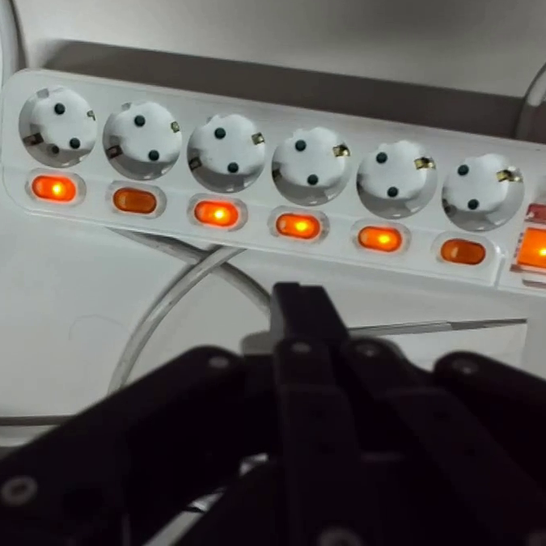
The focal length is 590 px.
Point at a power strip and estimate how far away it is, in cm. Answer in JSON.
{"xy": [496, 213], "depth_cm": 30.6}
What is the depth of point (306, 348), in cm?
12.8
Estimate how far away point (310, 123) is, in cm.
28.8
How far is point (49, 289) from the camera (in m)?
0.38
